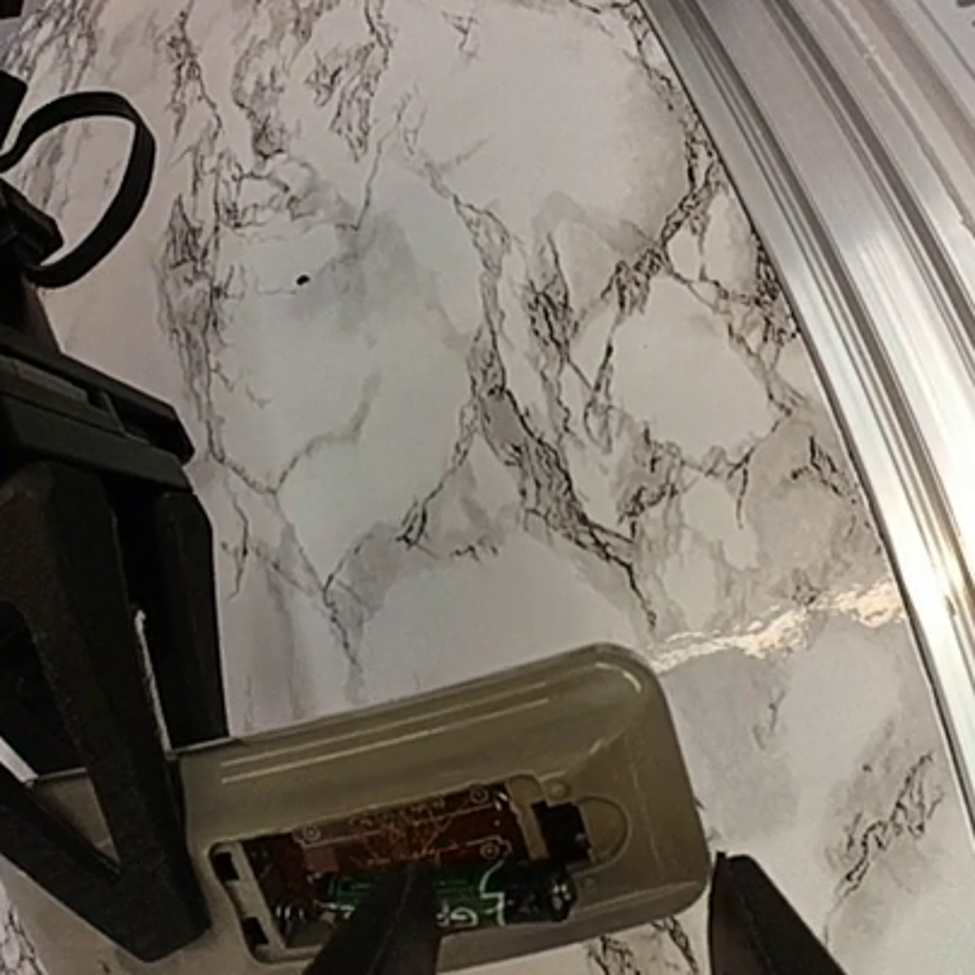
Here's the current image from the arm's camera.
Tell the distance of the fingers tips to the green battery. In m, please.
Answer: 0.023
